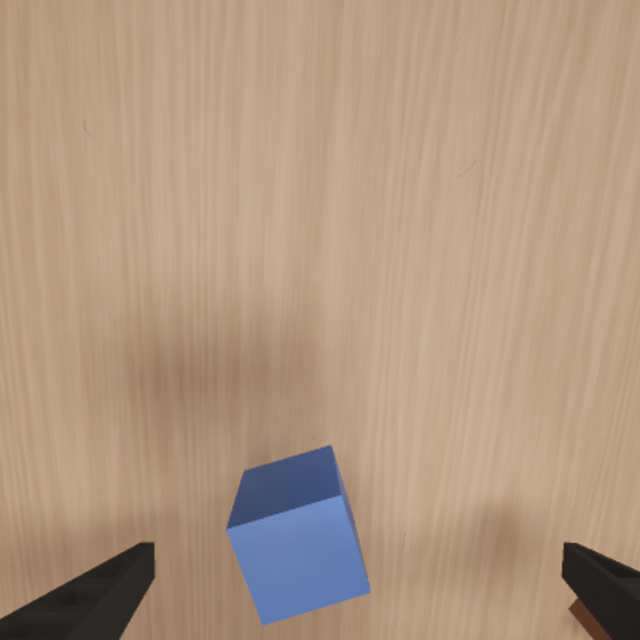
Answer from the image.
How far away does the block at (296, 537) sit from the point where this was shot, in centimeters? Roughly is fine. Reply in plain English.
From where the picture was taken, the block at (296, 537) is about 9 cm away.
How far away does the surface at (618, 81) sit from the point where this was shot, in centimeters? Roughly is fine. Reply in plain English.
From where the picture was taken, the surface at (618, 81) is about 12 cm away.
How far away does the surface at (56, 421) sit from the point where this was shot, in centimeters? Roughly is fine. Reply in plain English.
From where the picture was taken, the surface at (56, 421) is about 12 cm away.
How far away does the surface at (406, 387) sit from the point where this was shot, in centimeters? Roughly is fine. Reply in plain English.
From where the picture was taken, the surface at (406, 387) is about 12 cm away.
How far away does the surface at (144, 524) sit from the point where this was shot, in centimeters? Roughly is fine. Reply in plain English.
From where the picture was taken, the surface at (144, 524) is about 12 cm away.
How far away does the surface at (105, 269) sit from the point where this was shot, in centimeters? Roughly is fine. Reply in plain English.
From where the picture was taken, the surface at (105, 269) is about 12 cm away.
